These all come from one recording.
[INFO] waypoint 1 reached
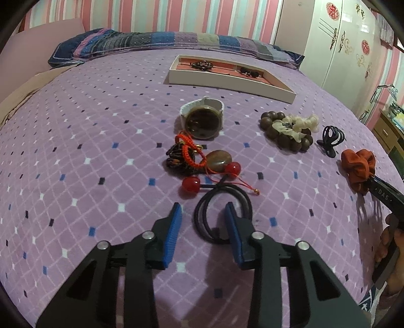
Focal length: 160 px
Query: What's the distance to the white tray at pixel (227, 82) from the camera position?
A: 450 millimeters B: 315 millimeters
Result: B: 315 millimeters
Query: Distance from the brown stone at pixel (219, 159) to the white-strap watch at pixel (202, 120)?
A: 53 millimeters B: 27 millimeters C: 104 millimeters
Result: A: 53 millimeters
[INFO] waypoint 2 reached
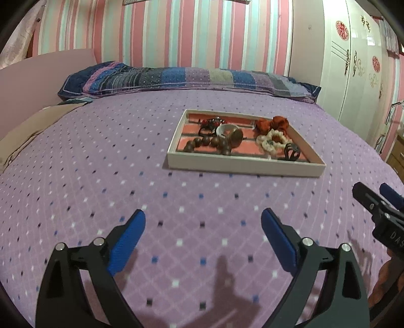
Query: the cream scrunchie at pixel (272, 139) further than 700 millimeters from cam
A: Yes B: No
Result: B: No
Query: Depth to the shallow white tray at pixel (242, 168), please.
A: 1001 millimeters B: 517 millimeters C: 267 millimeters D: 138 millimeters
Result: C: 267 millimeters
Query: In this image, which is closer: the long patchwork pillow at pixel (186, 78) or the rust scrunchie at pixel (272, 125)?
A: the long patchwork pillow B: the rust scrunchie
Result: B: the rust scrunchie
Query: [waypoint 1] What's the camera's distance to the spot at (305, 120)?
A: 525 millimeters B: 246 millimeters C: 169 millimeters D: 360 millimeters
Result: C: 169 millimeters
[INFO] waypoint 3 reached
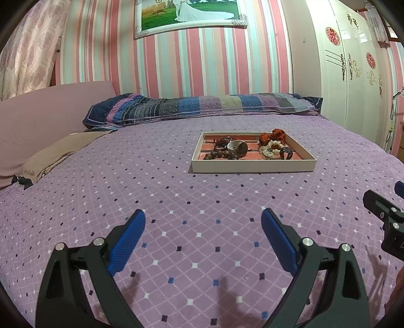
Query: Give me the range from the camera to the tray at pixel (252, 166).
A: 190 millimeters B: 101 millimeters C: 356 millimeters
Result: C: 356 millimeters
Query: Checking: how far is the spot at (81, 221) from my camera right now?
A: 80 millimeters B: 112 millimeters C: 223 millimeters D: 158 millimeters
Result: C: 223 millimeters
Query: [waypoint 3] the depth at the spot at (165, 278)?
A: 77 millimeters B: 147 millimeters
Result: B: 147 millimeters
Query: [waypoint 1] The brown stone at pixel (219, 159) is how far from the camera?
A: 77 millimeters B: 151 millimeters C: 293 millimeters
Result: B: 151 millimeters
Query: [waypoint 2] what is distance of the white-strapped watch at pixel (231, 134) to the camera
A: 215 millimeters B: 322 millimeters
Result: B: 322 millimeters
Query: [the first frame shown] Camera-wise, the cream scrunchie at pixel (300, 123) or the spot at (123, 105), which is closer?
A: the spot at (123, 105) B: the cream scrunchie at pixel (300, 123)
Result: B: the cream scrunchie at pixel (300, 123)
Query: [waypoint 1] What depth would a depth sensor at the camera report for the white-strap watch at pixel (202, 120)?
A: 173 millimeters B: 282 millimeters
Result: A: 173 millimeters
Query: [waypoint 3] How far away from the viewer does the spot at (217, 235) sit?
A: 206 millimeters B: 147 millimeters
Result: A: 206 millimeters
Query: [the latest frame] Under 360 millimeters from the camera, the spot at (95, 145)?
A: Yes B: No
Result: B: No
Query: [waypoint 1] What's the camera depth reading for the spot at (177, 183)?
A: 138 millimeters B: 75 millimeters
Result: A: 138 millimeters
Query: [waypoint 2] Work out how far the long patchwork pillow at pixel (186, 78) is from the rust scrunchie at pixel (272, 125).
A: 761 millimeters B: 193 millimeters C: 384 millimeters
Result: A: 761 millimeters
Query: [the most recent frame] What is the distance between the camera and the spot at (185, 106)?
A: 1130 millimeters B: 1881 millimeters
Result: A: 1130 millimeters
